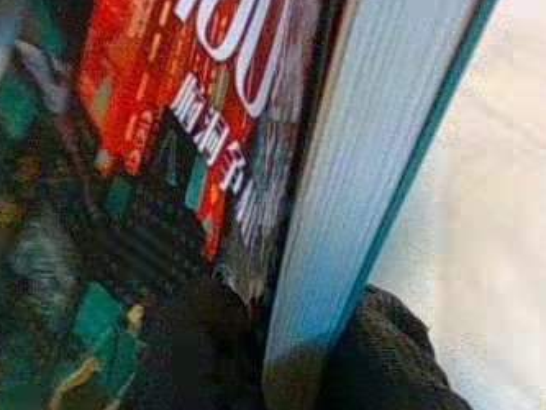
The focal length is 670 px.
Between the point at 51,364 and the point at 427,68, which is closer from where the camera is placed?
the point at 427,68

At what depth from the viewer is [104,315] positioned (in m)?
0.161

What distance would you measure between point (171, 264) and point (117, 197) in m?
0.028

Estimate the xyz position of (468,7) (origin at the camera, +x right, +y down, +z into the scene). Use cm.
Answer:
(1.6, -1.6, 5.8)

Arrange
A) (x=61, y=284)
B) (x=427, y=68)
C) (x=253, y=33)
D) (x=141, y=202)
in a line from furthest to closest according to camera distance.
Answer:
(x=61, y=284)
(x=141, y=202)
(x=253, y=33)
(x=427, y=68)

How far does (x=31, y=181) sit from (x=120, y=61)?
57 mm

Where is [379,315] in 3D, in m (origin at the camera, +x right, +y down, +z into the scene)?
(0.012, 0.013, 0.076)

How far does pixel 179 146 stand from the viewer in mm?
137

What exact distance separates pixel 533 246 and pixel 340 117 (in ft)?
0.488

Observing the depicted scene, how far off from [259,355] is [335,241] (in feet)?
0.056

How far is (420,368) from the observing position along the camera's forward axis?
0.070 m

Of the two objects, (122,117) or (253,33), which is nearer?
(253,33)

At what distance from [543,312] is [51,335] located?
13.4 centimetres

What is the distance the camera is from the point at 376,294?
8.0 centimetres

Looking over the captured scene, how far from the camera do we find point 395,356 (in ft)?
0.230

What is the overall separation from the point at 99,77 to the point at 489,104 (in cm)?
11.6

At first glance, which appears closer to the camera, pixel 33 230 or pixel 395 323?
pixel 395 323

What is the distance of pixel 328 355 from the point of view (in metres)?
0.073

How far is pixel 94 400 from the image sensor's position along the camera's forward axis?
6.28 inches

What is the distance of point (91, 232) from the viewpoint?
17.0 cm

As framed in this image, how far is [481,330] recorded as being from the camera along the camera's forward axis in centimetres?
18.3

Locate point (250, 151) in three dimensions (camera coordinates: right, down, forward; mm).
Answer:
(-4, -8, 108)

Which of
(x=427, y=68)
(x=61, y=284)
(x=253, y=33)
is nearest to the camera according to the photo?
(x=427, y=68)
